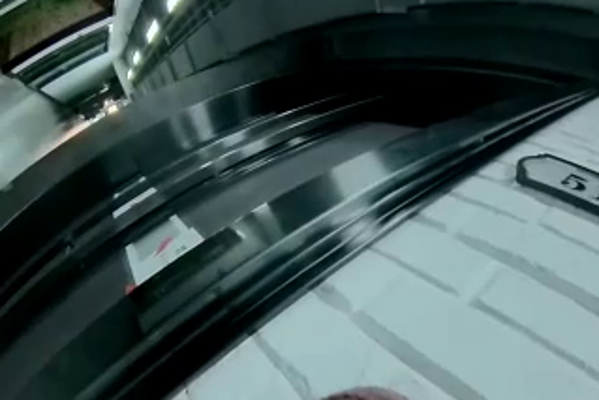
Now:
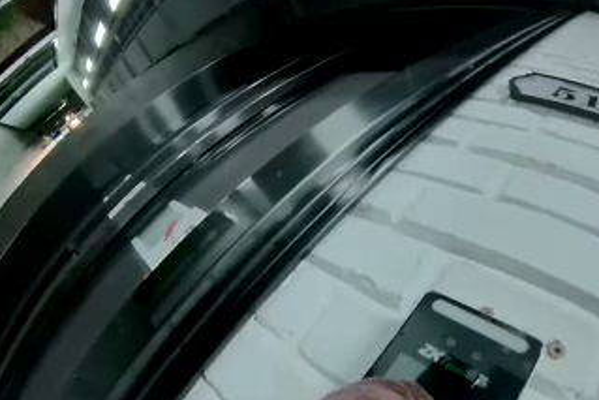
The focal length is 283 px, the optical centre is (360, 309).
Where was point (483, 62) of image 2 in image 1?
[497, 136]
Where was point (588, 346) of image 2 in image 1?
out of view
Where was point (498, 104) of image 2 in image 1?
[502, 186]
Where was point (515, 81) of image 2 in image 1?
[524, 162]
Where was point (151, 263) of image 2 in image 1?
[139, 274]
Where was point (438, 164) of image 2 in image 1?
[418, 249]
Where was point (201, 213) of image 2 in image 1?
[198, 236]
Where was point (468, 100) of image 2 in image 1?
[472, 176]
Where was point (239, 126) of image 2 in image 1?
[264, 151]
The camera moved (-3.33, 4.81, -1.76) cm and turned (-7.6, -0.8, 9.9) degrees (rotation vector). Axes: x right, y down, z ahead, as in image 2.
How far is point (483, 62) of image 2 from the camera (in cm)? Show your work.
Same point in image 1: (497, 136)
Lens distortion: too large to triangulate
Estimated depth ≈ 33.5 cm
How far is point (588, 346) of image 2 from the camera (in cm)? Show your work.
Same point in image 1: out of view, so can't triangulate
Estimated depth ≈ 14.4 cm
